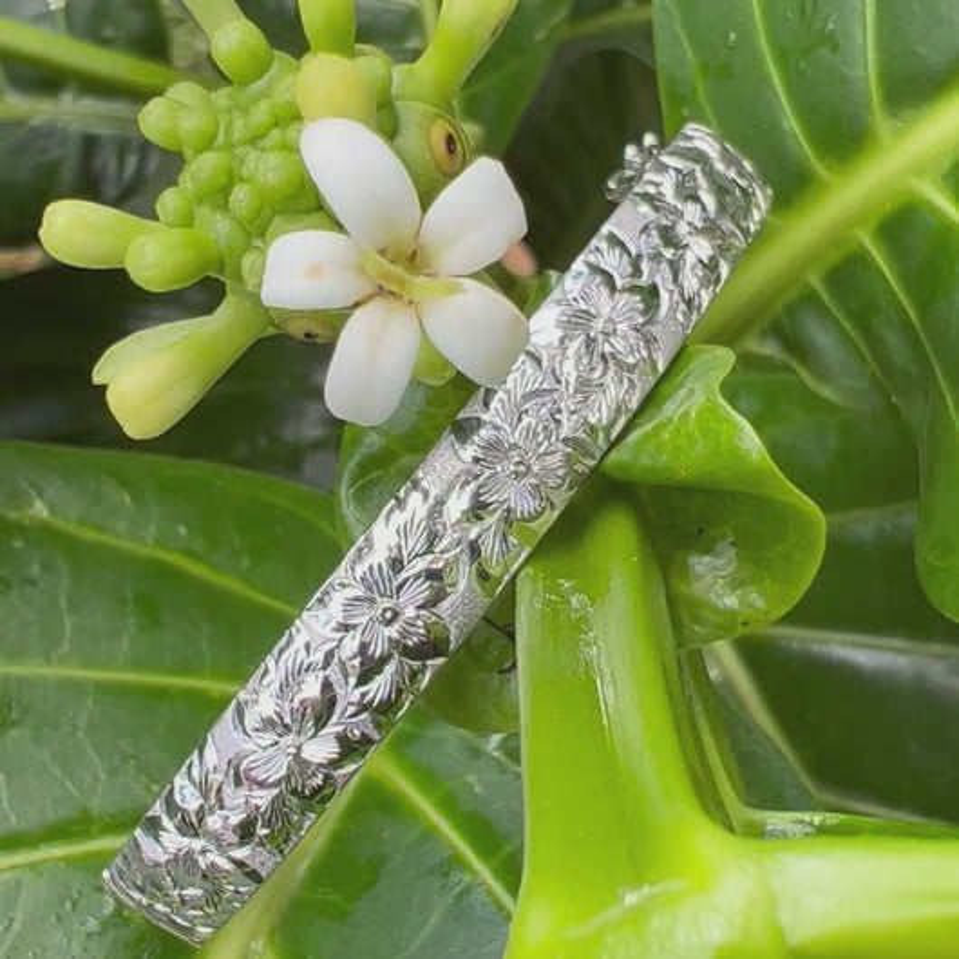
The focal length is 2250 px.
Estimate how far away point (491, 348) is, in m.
0.144
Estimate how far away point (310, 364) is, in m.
0.232
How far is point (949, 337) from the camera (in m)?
0.166
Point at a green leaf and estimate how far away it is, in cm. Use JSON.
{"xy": [715, 505], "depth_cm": 15.9}
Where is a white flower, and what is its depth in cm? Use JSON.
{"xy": [398, 270], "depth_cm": 14.7}
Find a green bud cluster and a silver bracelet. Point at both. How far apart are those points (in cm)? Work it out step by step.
Green bud cluster: at (236, 156), depth ≈ 15.4 cm
Silver bracelet: at (446, 540), depth ≈ 14.7 cm
Difference in the image plane ≈ 3.0 cm
Depth difference = 15.4 - 14.7 = 0.7 cm
Distance = √(difference in the image plane² + depth difference²) = √(3.0² + 0.7²) = 3.1 cm
